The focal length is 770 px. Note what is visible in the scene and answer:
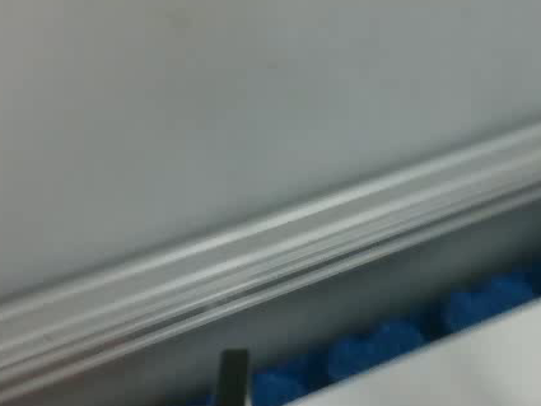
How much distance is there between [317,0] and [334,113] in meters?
0.111

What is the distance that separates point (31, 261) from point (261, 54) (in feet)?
0.773

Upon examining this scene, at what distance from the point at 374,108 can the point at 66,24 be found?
0.275m

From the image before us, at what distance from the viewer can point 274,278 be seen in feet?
2.109

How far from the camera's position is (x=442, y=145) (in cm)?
72.1

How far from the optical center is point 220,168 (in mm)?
616

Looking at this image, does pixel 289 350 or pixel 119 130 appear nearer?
pixel 119 130

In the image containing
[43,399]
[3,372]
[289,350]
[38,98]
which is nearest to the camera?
[38,98]

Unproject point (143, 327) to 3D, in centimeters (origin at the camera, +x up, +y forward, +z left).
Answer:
(-9.8, 60.5, 10.0)

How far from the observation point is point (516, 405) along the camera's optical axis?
56.6 centimetres

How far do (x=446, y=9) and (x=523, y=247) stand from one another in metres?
0.382

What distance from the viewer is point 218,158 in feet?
1.994

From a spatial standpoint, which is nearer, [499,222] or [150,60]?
[150,60]

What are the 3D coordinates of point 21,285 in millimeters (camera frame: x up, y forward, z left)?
(-65, 608, 195)

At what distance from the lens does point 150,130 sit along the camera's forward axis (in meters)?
0.559

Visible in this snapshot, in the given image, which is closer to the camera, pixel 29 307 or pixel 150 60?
pixel 150 60

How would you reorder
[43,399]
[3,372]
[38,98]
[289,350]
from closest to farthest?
1. [38,98]
2. [3,372]
3. [43,399]
4. [289,350]

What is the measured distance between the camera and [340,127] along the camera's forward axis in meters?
0.647

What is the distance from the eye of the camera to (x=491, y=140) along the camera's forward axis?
72.7 cm

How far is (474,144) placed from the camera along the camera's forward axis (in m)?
0.724

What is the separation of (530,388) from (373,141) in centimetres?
24.4

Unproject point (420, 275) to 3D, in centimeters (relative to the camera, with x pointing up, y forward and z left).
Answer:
(-7.8, 81.6, -16.0)

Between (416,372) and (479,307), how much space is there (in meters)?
0.231
